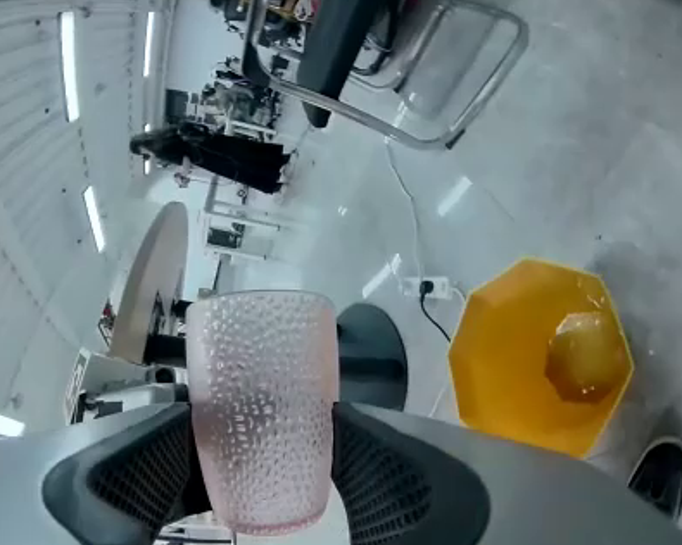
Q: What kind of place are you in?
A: A workshop or lab
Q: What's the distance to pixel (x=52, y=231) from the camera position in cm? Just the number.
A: 209.5
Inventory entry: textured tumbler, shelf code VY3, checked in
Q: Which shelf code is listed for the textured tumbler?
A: The textured tumbler's shelf code is VY3.
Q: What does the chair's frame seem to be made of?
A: Shiny metal
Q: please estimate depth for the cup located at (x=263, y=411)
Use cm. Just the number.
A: 8.4
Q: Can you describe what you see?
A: My gripper is holding a textured, see-through pinkish cup, with a yellow eight-sided container on the grey floor, a metal-framed chair and a cluttered work area beyond.
